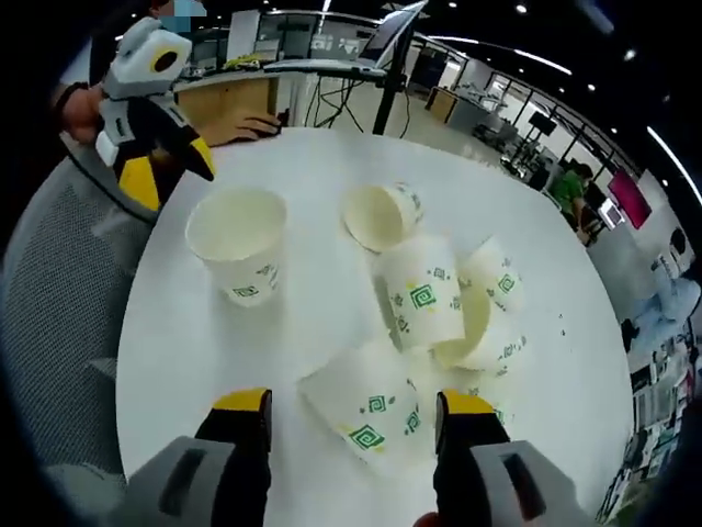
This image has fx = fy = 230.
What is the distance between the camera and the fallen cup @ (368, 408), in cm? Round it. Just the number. 11
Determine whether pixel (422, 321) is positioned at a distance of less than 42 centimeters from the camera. Yes
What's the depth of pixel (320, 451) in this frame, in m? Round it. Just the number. 0.14
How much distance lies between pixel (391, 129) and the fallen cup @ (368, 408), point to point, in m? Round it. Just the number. 3.07
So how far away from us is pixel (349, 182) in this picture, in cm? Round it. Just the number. 32
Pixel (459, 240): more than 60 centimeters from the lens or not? No
